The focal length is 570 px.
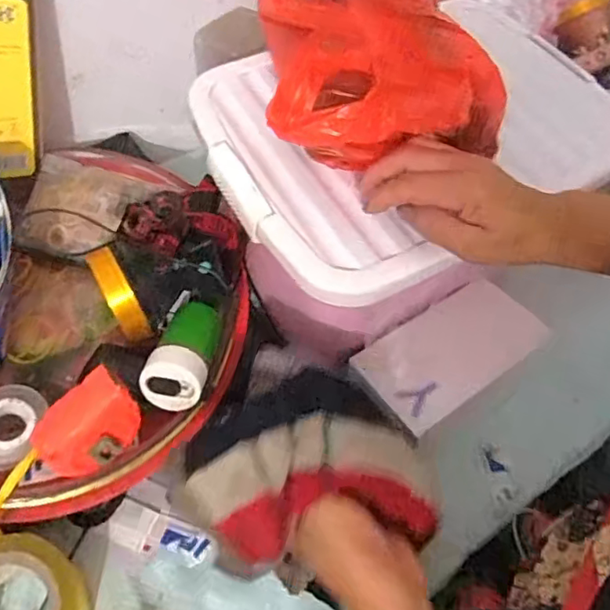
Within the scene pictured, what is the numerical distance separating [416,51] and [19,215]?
405 mm

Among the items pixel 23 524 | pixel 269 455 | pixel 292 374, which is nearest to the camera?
pixel 269 455

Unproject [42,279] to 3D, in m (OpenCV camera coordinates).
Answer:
(-0.243, -0.027, 0.525)

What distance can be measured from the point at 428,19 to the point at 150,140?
44.0cm

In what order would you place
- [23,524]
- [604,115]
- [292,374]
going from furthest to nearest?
[604,115]
[23,524]
[292,374]

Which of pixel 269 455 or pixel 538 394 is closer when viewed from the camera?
pixel 269 455

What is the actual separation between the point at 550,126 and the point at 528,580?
35.9 centimetres

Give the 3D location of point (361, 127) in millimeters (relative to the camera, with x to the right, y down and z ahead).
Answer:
(39, -121, 368)

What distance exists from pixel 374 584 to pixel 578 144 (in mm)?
390

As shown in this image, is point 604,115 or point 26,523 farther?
point 604,115

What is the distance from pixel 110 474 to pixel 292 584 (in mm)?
158

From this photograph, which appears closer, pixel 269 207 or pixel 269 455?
pixel 269 455

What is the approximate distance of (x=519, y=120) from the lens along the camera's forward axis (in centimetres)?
50.9

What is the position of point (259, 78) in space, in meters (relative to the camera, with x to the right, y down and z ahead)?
(-0.043, -0.211, 0.493)

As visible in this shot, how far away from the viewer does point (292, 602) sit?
48.4cm

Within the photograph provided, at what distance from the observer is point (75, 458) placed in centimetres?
42.5

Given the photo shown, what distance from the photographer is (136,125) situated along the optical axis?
656 mm

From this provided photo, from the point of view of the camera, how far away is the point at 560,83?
535 mm

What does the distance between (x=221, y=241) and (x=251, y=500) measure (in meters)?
0.204

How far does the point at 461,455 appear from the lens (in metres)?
0.556

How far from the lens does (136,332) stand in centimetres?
47.5

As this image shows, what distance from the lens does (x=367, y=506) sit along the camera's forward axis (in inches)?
15.30

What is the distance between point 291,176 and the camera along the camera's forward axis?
442mm
